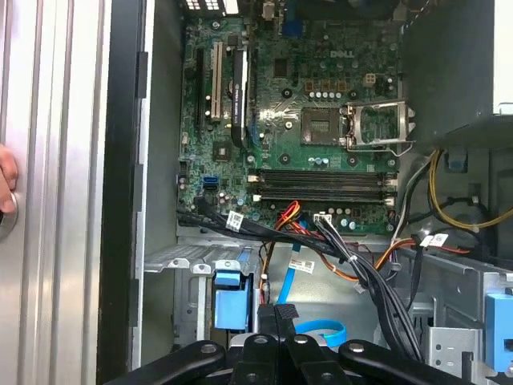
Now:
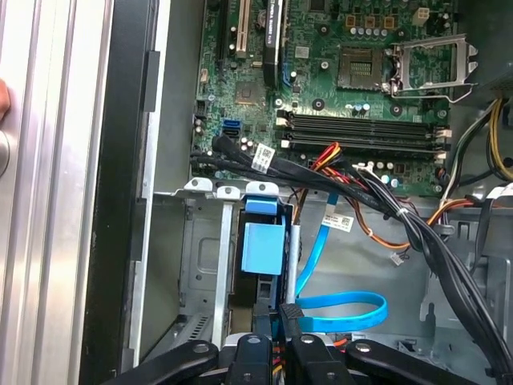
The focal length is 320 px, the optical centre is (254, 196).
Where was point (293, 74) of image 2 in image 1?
[261, 135]
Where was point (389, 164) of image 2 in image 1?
[346, 210]
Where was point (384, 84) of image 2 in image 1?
[341, 139]
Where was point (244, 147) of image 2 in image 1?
[222, 201]
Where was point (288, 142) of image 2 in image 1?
[259, 196]
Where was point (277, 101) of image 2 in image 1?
[249, 158]
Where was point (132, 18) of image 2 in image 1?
[120, 142]
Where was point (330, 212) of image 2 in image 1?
[295, 257]
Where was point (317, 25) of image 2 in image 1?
[281, 89]
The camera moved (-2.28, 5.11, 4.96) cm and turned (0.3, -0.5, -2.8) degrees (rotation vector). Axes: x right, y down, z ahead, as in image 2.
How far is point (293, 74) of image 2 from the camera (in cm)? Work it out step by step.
Match in image 1: (261, 135)
Lens distortion: small
Without the rotation = (261, 135) rotated by (-0.3, 0.5, 2.8) degrees = (267, 137)
Parallax in y = 137 - 74 = 63 px
Pixels from centre = 137 - 196 = -59 px
Depth = (focal length * move down - pixels from centre * move ahead) / parallax = (320 * 5.11 - (-59) * 4.96) / 63 = (1635.2 - (-292.64)) / 63 = 1927.84 / 63 = 30.6 cm
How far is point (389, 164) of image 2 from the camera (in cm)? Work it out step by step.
Match in image 1: (346, 210)
Lens distortion: small
Without the rotation = (346, 210) rotated by (-0.3, 0.5, 2.8) degrees = (348, 216)
Parallax in y = 216 - 164 = 52 px
Pixels from centre = 216 - 196 = 20 px
Depth = (focal length * move down - pixels from centre * move ahead) / parallax = (320 * 5.11 - 20 * 4.96) / 52 = (1635.2 - 99.2) / 52 = 1536 / 52 = 29.5 cm
